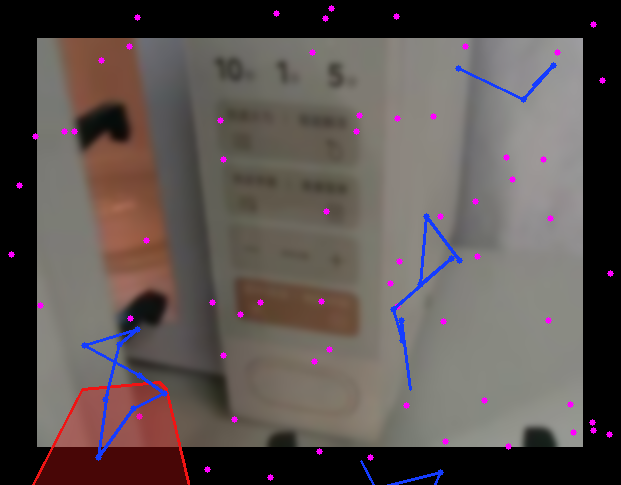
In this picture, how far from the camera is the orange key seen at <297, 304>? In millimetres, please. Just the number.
254
